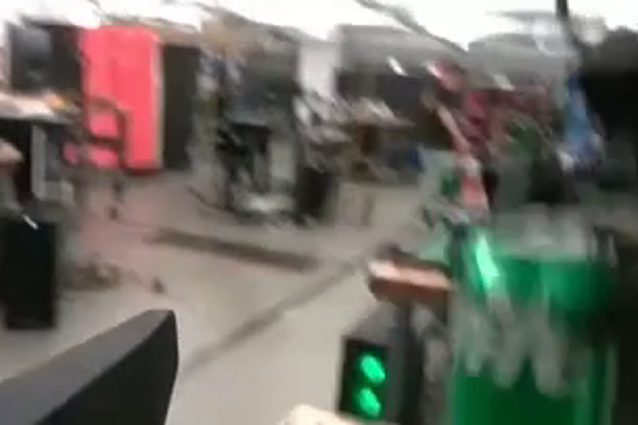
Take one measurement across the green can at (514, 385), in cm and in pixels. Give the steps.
True size: about 6.1 cm
Edges: (450, 383), (611, 388)
Size in pixels = sqrt((611 - 450)^2 + (388 - 383)^2) = 161 px
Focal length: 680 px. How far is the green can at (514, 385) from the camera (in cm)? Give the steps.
Distance from the camera = focal length * true size / size in pixels = 680 * 6.1 / 161 = 25.8 cm
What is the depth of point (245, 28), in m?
5.638
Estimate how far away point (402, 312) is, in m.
1.886
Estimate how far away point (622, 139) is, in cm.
31.4
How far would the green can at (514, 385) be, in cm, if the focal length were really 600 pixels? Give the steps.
Distance from the camera = focal length * true size / size in pixels = 600 * 6.1 / 161 = 22.7 cm
